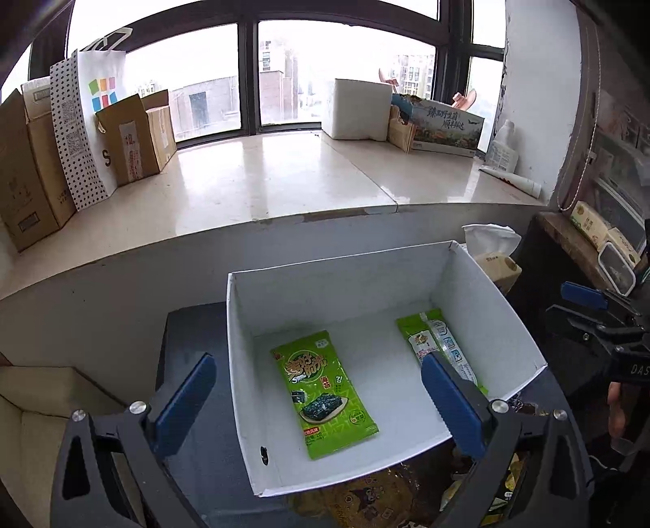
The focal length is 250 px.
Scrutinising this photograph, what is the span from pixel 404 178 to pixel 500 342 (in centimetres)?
33.4

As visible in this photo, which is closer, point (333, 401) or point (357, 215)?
point (333, 401)

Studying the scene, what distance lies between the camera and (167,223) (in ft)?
0.980

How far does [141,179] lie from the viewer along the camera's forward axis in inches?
17.48

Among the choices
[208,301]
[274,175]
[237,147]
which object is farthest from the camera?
[237,147]

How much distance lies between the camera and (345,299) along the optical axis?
31.4 centimetres

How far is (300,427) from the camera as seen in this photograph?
0.241 m

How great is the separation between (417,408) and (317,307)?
17.9 cm

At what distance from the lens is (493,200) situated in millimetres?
407

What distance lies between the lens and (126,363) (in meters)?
0.405

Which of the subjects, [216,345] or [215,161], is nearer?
[216,345]

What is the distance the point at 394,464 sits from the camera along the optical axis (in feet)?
0.414

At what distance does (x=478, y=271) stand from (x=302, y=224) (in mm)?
235

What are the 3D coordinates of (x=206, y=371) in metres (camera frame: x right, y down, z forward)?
(-0.049, 0.039, 0.094)

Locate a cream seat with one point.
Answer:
(49, 402)

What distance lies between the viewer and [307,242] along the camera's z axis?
341 mm

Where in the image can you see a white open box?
[240, 366]

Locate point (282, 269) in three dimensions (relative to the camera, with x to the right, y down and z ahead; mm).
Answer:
(-40, -13, 257)

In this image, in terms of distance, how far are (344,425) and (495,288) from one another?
233 millimetres
